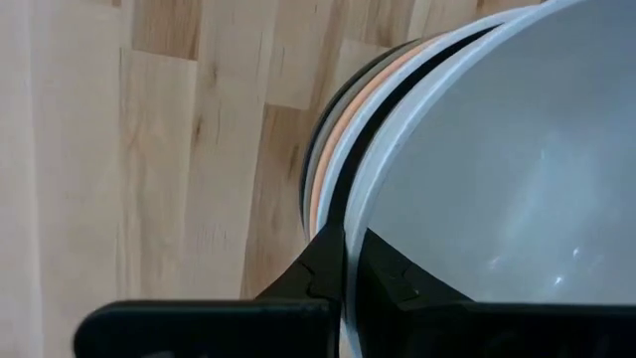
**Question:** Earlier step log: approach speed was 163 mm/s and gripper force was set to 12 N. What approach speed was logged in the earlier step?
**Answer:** The logged approach speed was 163 mm/s.

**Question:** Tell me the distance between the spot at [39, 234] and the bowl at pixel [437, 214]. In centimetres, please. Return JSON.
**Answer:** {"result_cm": 24.5}

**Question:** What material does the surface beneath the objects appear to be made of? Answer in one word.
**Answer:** Wood

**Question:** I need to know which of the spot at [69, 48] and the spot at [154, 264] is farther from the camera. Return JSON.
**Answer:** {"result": "spot at [154, 264]"}

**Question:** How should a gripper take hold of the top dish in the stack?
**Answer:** Pinch its rim gently.

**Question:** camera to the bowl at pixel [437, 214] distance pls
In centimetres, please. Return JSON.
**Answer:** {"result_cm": 12.6}

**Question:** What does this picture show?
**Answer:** A black gripper is at the rim of a stack of nested round dishes in white, black, peach and grey on a light wooden surface.

